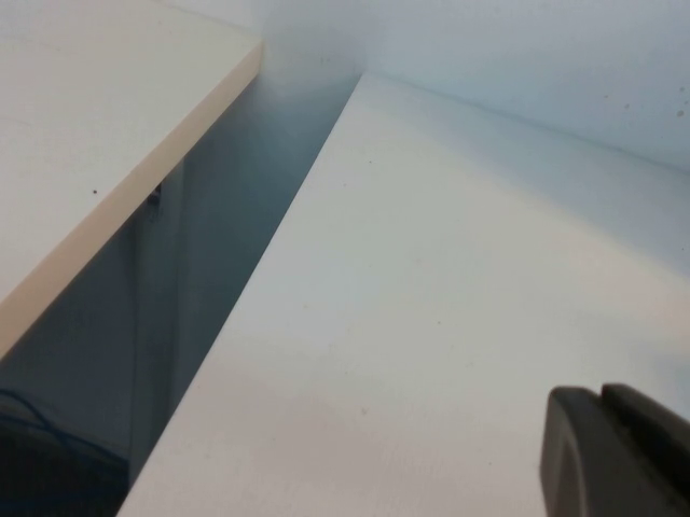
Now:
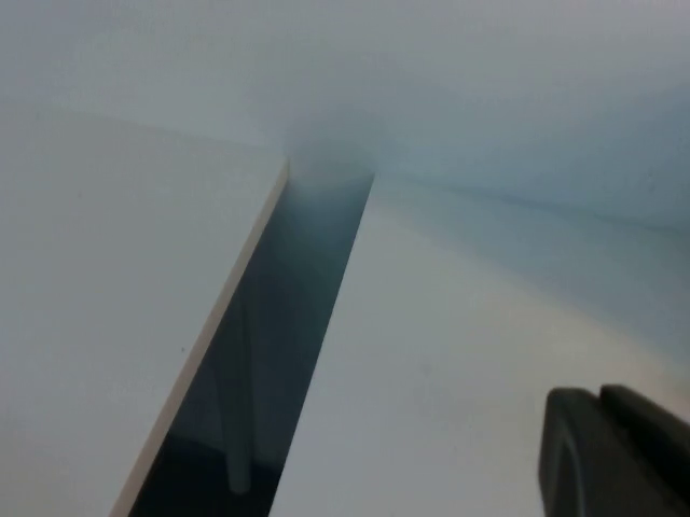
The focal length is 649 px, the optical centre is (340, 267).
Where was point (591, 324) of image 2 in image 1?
[607, 242]
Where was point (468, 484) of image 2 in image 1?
[466, 377]
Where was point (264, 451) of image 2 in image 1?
hidden
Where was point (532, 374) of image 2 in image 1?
[541, 277]
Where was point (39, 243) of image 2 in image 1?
out of view
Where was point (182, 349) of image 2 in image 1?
[93, 187]
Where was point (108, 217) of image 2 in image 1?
[21, 52]
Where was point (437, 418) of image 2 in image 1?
[425, 304]
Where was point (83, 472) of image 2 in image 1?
out of view
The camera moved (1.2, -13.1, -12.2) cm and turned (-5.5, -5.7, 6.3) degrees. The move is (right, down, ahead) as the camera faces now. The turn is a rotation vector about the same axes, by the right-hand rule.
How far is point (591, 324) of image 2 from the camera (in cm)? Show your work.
In image 1: (607, 242)
Lens distortion: small
Without the rotation = (607, 242) rotated by (5.5, 5.7, -6.3) degrees = (681, 142)
Disparity in y = 142 - 324 = -182 px
Pixels from centre = 142 - 267 = -125 px
Depth = (focal length * move down - pixels from centre * move ahead) / disparity = (649 * (-13.1) - (-125) * (-12.2)) / (-182) = (-8501.9 - 1525) / (-182) = -10026.9 / (-182) = 55.1 cm
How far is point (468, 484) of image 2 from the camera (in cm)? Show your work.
In image 1: (466, 377)
Lens distortion: small
Without the rotation = (466, 377) rotated by (5.5, 5.7, -6.3) degrees = (541, 298)
Disparity in y = 298 - 484 = -186 px
Pixels from centre = 298 - 267 = 31 px
Depth = (focal length * move down - pixels from centre * move ahead) / disparity = (649 * (-13.1) - 31 * (-12.2)) / (-186) = (-8501.9 - (-378.2)) / (-186) = -8123.7 / (-186) = 43.7 cm
